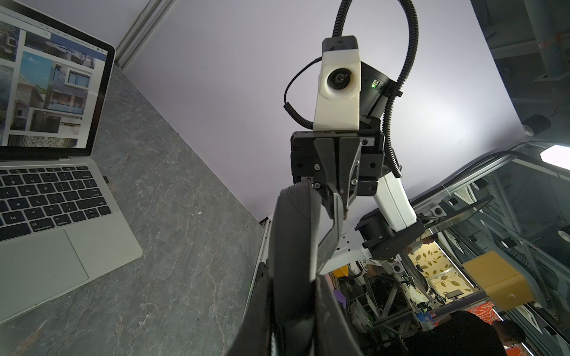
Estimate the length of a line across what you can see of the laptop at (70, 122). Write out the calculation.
Physical span ≈ 35.8 cm
Opposite edges: (70, 27), (70, 290)
Apparent span = 290 - 27 = 263 px
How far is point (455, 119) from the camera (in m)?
0.68
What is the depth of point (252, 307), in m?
0.07
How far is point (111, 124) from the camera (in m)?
0.49
